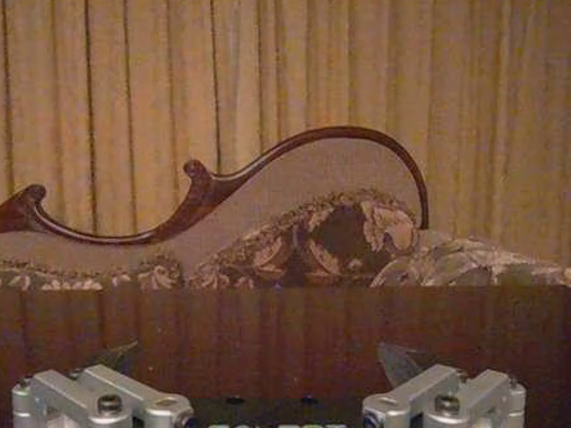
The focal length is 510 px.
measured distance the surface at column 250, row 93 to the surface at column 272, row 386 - 2.00 m
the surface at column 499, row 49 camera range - 2.34 m
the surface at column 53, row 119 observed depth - 2.15 m
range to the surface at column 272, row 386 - 0.33 m
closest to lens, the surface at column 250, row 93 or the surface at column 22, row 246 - The surface at column 22, row 246
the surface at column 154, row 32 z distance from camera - 2.17 m
